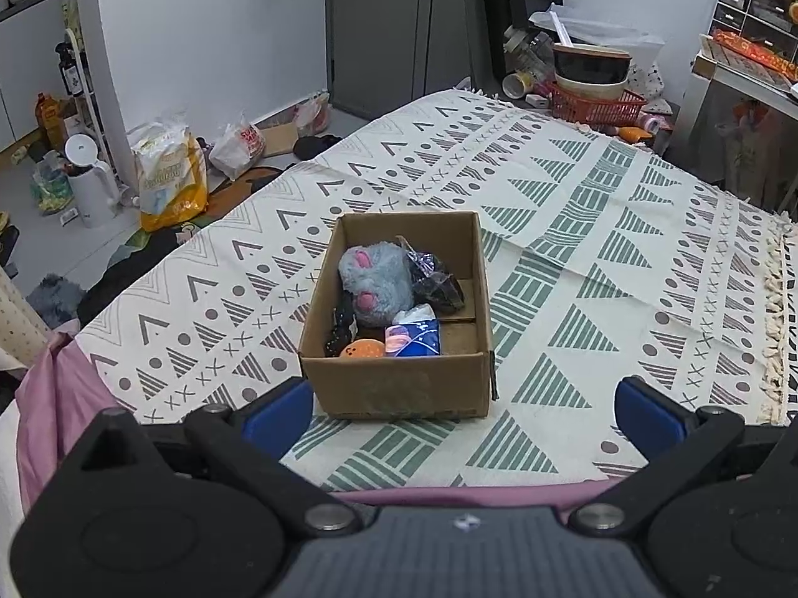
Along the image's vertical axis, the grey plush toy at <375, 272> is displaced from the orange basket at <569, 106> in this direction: down.
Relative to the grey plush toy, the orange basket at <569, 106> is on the right in the image.
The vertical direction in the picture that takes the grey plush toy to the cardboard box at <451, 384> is down.
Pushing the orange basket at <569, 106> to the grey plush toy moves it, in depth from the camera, closer
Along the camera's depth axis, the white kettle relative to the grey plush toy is farther.
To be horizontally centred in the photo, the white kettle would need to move right.
